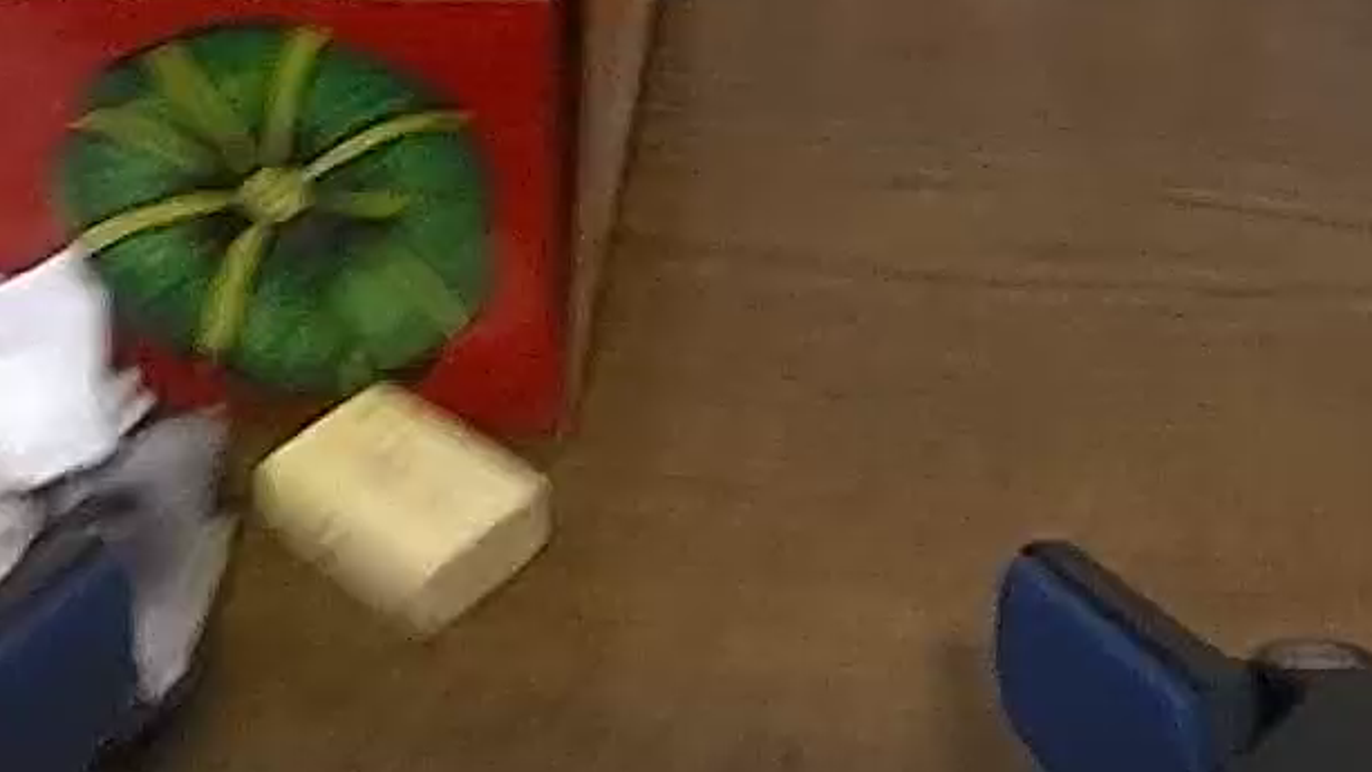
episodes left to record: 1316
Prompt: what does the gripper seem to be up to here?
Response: handling some crumpled white material

Prompt: Width of the yellow block @ (x=401, y=506) greater than 3 in? True or false?
Response: false

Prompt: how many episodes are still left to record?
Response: 1316 episodes

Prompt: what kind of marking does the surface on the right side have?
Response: it has a brown wood-grain look with a few darker streaks running across it.

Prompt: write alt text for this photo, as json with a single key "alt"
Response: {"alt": "a pale yellow block on a brown wood-look surface beside a red item with a round green picture, with blue gripper fingers at the bottom"}

